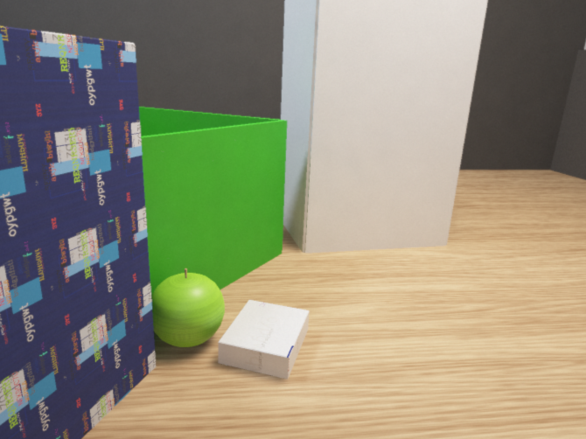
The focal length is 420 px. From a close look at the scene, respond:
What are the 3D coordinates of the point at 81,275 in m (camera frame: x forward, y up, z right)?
(0.306, -0.041, -0.157)

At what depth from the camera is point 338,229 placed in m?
0.71

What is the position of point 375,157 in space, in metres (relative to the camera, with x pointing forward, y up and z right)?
(0.689, 0.100, 0.134)

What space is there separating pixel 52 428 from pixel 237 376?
16.6 cm

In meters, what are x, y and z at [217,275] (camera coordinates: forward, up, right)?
(0.565, -0.075, -0.102)

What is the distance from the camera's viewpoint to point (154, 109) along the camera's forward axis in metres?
0.77

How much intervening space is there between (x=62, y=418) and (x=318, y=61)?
1.751ft

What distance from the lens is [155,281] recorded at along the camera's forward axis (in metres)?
0.47

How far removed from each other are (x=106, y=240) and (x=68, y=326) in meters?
0.07

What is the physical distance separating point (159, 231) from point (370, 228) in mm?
390

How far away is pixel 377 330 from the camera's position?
0.51m

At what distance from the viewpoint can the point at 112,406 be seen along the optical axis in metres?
0.36

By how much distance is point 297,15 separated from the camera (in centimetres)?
68.9

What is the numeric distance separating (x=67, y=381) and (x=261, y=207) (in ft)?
1.20

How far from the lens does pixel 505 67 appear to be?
1.38 metres

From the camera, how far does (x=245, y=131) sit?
55.4cm

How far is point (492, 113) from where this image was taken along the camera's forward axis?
1422 mm
